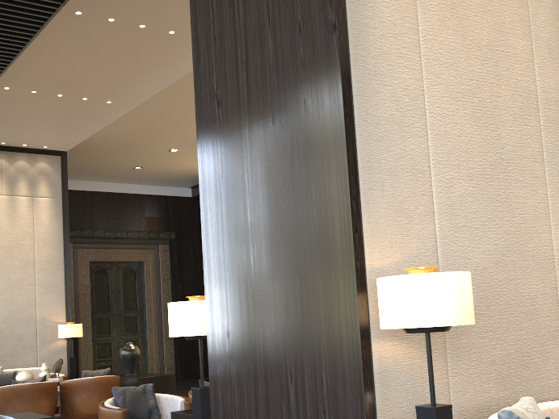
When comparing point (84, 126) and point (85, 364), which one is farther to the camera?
point (85, 364)

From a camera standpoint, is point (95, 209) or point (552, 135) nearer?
point (552, 135)

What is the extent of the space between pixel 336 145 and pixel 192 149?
397 inches

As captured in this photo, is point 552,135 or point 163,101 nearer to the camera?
point 552,135

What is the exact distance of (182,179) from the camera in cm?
1566

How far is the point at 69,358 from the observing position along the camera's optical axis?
10.9 meters

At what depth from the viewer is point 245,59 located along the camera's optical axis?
3848 mm

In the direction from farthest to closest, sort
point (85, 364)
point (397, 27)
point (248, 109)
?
point (85, 364), point (248, 109), point (397, 27)

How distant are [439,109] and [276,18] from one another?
0.93 meters

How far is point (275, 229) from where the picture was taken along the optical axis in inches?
140

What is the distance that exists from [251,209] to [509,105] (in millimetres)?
1531

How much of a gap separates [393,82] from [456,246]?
854 millimetres

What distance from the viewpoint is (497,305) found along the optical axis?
368 cm

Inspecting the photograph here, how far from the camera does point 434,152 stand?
357 centimetres

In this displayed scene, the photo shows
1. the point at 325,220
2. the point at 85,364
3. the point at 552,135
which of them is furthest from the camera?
the point at 85,364

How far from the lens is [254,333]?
3669 millimetres

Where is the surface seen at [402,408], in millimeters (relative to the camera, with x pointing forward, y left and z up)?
(3168, -548, -888)

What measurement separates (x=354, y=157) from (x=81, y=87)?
6.37 m

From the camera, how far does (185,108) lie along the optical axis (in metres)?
10.7

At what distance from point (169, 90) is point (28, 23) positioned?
138 inches

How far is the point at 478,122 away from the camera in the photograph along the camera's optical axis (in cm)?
382

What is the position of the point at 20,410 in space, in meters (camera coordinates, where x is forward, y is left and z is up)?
(8.32, 3.11, -2.41)

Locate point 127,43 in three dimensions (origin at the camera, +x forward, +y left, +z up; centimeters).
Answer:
(762, 161, 175)
